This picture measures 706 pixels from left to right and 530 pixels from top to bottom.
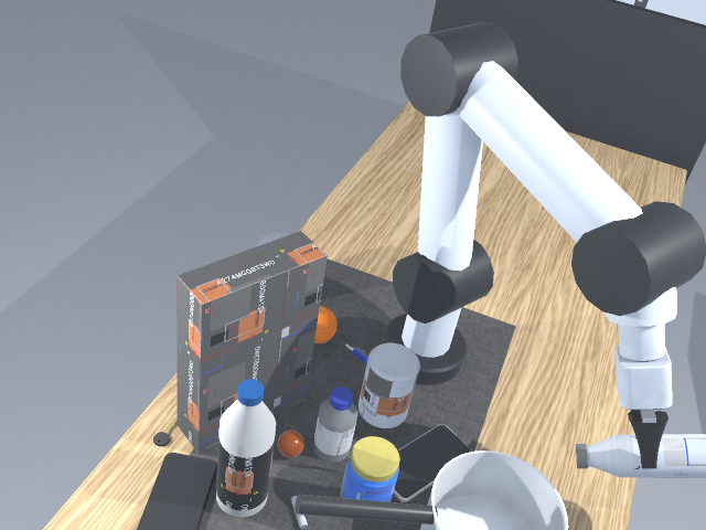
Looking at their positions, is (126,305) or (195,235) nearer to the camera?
(126,305)

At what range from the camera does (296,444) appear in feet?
3.542

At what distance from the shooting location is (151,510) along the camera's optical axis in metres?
1.000

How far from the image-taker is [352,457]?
99.9cm

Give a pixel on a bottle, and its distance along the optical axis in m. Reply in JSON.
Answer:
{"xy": [245, 452], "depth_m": 0.933}

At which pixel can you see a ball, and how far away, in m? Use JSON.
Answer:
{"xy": [290, 444], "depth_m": 1.078}

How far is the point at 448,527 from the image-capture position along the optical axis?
1.046 meters

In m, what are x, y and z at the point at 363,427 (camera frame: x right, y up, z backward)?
(0.015, -0.237, -1.158)

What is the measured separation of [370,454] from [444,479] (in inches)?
4.20

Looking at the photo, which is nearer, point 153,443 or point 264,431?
point 264,431

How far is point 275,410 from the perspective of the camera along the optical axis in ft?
3.760

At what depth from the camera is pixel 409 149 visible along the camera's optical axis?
5.857 ft

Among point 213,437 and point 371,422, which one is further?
point 371,422

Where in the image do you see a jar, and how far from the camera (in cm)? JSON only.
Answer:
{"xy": [371, 470], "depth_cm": 98.7}

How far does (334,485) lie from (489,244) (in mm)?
651

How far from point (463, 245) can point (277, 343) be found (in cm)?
29.6

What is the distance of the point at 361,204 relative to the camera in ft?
5.229

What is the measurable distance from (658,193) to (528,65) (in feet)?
1.406

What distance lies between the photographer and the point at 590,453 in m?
0.988

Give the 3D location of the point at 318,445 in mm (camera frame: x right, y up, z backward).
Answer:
(-48, -249, -1097)
